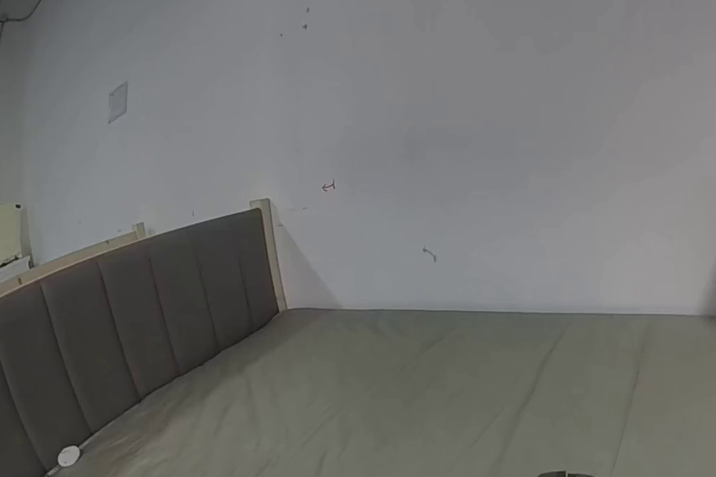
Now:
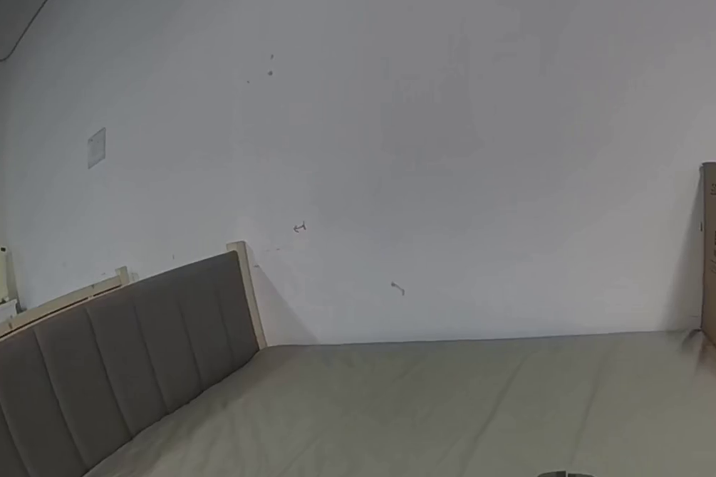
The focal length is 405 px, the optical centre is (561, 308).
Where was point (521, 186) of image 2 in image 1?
[566, 156]
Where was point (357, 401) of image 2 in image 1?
[384, 370]
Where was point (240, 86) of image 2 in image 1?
[272, 40]
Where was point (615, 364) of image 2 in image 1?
[656, 347]
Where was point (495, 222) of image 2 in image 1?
[537, 191]
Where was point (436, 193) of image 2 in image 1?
[476, 157]
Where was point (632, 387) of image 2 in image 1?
[675, 372]
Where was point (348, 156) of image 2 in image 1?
[385, 115]
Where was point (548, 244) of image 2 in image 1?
[591, 218]
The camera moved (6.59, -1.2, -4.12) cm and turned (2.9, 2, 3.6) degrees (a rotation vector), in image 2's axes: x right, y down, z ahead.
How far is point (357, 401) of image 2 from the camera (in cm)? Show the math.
Same point in image 1: (384, 370)
Lens distortion: too large to triangulate
Depth ~ 84.3 cm
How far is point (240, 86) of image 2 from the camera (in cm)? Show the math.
Same point in image 1: (272, 40)
Lens distortion: too large to triangulate
Depth ~ 97.8 cm
